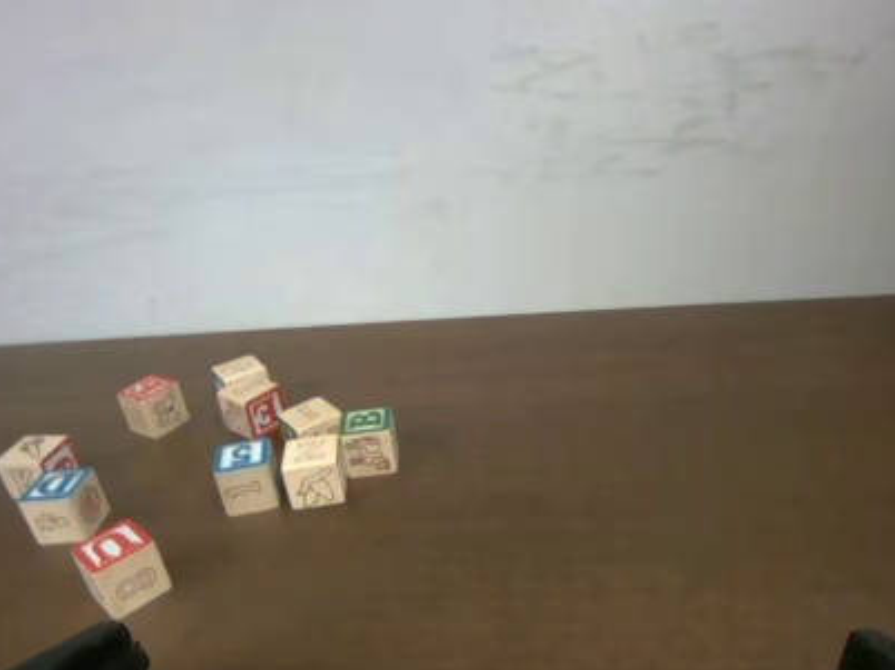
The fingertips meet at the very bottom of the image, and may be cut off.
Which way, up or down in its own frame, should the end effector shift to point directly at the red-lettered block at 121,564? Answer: down
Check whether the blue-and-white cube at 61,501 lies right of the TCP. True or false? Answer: false
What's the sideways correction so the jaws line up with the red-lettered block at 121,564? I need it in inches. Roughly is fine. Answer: left 7 in
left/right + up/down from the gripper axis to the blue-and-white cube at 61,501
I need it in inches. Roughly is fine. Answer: left 9 in / down 6 in
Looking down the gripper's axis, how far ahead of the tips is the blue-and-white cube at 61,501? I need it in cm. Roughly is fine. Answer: 26 cm
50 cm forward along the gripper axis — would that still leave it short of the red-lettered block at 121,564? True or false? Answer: false
